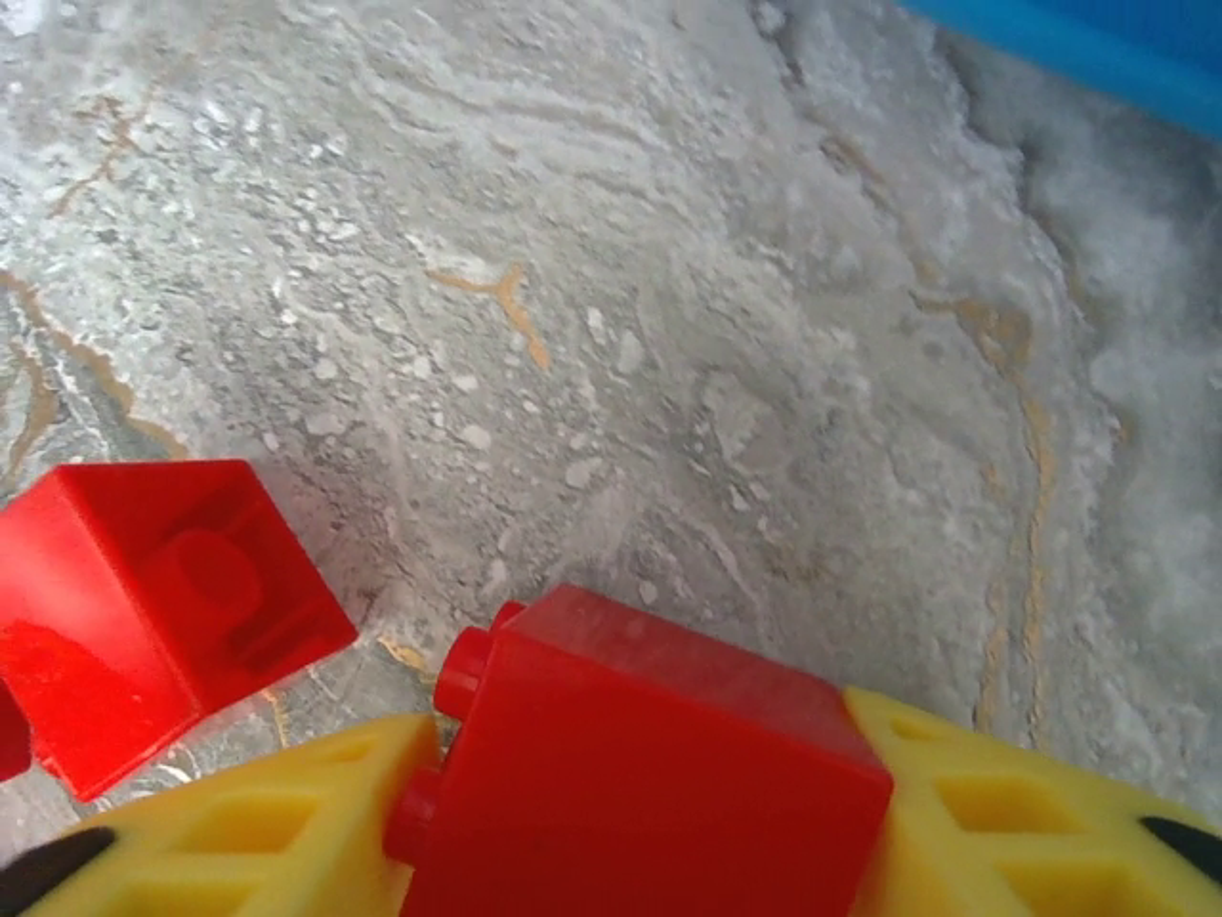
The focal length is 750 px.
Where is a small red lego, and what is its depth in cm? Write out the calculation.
Pixel: (650, 755)
Edge pixels: (449, 751), (873, 751)
Span in the image = 873 - 449 = 424 px
True span ≈ 4.1 cm
Distance = focal length * true span / span in the image = 750 * 4.1 / 424 = 7.3 cm
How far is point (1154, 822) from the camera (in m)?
0.06
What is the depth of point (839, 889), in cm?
6.9
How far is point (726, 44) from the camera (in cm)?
9.7
